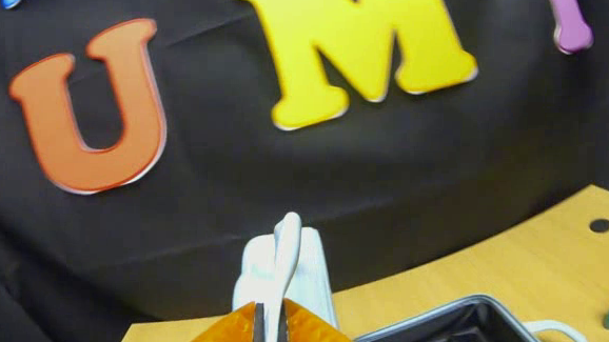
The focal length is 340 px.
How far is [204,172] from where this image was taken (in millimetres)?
516

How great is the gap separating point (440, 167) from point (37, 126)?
729mm

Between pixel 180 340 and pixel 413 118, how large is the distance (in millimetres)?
607

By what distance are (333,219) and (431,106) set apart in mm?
266

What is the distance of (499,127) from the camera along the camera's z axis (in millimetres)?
529

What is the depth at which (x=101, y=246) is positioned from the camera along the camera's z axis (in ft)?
1.757

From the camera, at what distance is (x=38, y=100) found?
0.449m

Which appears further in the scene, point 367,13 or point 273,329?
point 367,13

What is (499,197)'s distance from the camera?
571 millimetres

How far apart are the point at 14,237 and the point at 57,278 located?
0.136 metres

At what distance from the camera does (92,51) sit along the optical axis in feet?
1.451

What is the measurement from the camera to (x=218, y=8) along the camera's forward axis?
0.446 m

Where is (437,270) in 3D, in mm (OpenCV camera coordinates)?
(254, 215, 572)

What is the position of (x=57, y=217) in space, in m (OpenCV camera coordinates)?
(-0.472, 0.109, 0.509)

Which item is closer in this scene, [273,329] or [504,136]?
[273,329]

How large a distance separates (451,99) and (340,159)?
22.2 cm

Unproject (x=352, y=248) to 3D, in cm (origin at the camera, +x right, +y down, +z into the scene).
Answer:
(8.6, 15.6, 56.9)

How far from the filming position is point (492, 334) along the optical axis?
0.354 metres

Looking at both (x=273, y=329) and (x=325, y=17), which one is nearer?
(x=273, y=329)

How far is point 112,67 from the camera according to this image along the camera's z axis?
455 millimetres

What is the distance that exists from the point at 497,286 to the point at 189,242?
0.545 meters
